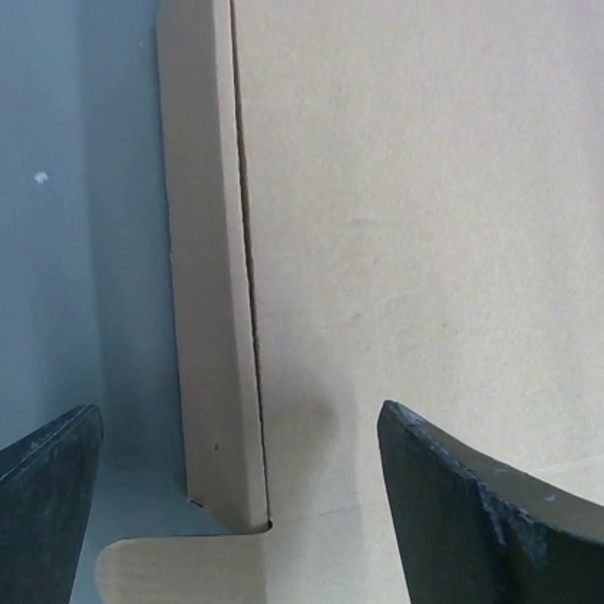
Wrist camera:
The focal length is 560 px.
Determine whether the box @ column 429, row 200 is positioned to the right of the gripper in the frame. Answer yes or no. yes
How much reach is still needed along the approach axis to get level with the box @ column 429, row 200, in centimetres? approx. 7.1 cm
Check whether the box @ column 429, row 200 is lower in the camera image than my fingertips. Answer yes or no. no
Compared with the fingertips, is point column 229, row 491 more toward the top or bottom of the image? bottom
